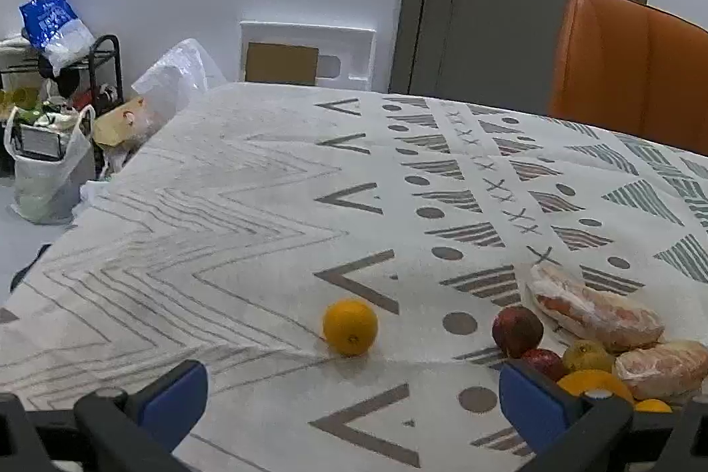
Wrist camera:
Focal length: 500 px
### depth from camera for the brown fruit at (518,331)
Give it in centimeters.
22.0 centimeters

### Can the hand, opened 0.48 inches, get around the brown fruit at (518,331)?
no

